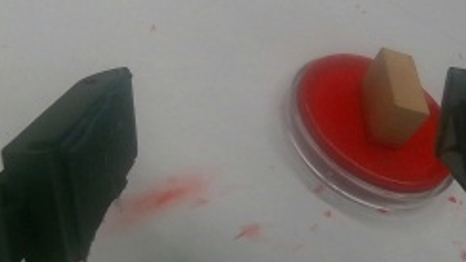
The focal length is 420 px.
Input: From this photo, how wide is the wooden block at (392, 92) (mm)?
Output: 24 mm
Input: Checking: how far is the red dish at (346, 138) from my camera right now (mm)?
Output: 168 mm
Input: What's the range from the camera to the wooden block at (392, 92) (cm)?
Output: 16.0 cm
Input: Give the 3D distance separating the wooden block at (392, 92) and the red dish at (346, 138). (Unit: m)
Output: 0.026 m
